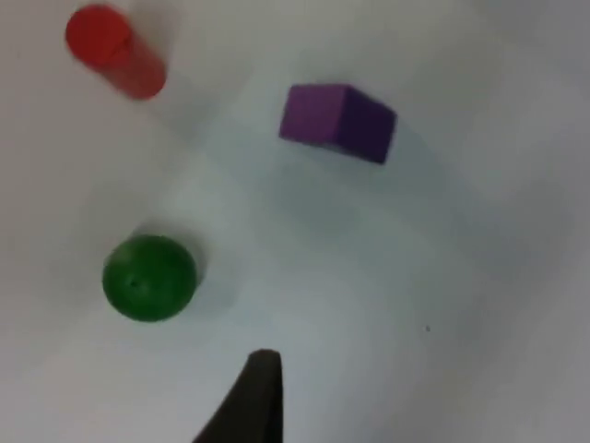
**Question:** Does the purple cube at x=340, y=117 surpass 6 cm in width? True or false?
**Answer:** False.

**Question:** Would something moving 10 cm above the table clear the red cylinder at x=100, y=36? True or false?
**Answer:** True.

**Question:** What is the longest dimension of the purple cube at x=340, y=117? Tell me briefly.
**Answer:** It comes to about 5.8 cm.

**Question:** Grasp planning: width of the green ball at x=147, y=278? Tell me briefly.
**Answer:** Something like 4.3 cm.

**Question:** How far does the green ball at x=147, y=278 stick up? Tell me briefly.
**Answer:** It's 3.9 cm tall.

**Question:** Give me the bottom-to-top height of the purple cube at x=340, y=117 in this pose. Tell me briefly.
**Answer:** It stands 3.2 cm high.

